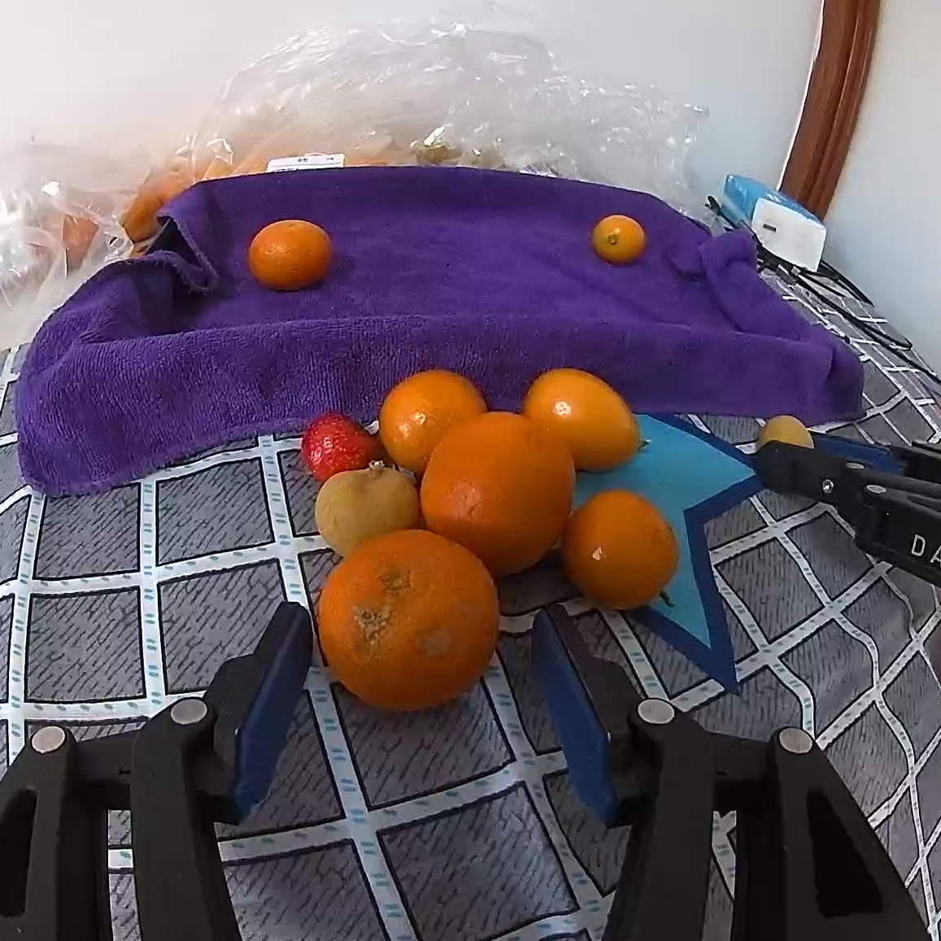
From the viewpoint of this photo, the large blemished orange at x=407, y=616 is 96 millimeters away.
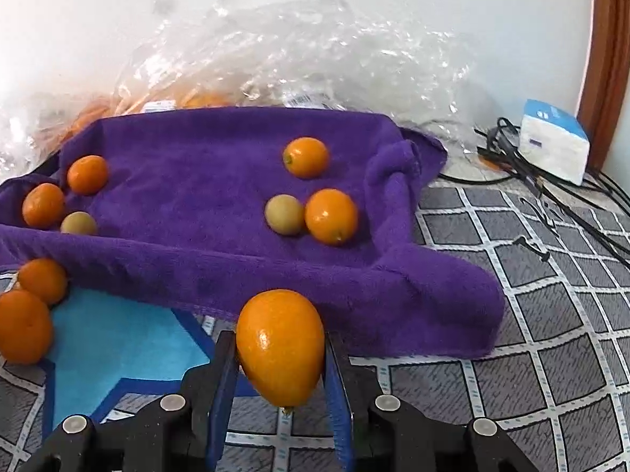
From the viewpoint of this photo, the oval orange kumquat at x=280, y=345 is 102 millimeters away.
